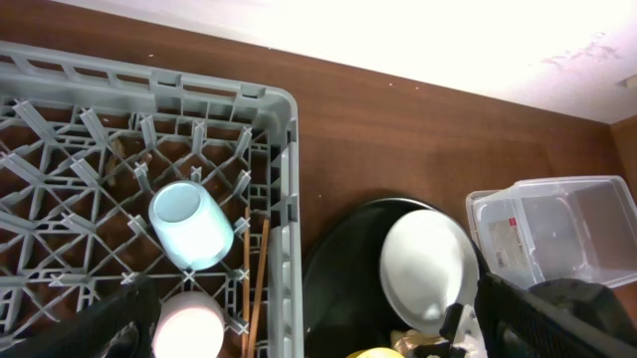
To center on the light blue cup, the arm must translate left.
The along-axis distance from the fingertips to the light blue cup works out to 18 cm.
